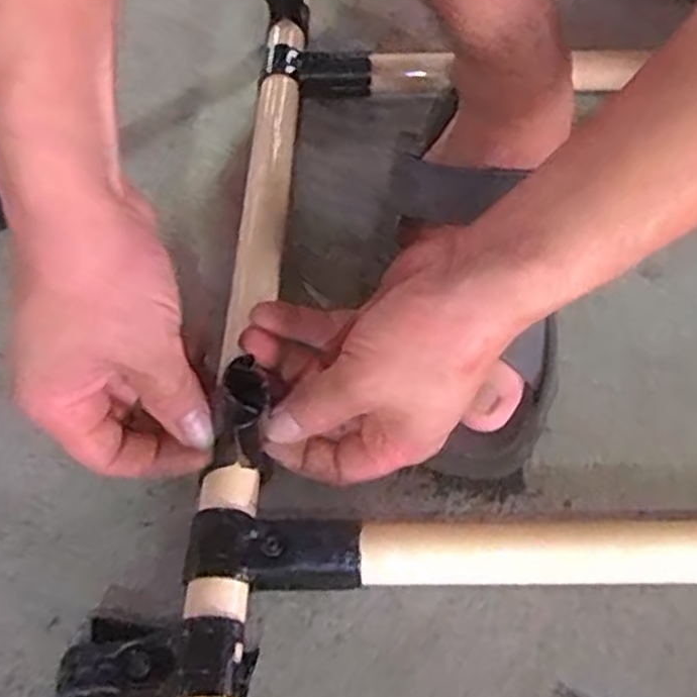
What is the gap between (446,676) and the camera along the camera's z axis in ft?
1.191

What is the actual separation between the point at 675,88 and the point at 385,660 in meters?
0.280

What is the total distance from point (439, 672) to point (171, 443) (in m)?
0.162

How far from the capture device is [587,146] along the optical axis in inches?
12.53

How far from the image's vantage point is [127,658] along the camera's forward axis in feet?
1.169

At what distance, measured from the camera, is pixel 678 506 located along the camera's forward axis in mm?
394

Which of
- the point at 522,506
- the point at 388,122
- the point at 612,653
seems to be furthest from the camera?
the point at 388,122

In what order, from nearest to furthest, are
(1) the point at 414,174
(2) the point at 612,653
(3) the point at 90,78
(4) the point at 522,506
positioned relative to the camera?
(3) the point at 90,78, (2) the point at 612,653, (4) the point at 522,506, (1) the point at 414,174

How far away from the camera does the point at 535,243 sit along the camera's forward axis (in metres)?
0.316

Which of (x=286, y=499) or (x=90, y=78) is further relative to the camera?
(x=286, y=499)

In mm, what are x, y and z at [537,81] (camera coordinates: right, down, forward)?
(100, -141, 401)

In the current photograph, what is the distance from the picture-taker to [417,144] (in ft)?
1.742

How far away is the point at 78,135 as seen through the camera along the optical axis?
31.1cm

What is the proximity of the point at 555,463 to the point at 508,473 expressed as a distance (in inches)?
1.13

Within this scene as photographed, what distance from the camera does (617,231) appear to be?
1.005 feet

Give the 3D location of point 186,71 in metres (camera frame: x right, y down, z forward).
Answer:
(-0.123, -0.211, 0.593)

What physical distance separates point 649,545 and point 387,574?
12.3cm

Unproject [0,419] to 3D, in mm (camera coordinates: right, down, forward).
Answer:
(-194, 39, 453)

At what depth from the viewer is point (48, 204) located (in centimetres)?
30.3

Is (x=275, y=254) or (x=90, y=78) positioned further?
(x=275, y=254)

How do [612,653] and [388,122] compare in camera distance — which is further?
[388,122]

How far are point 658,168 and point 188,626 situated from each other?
27.7 centimetres

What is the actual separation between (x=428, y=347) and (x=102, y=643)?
7.93 inches
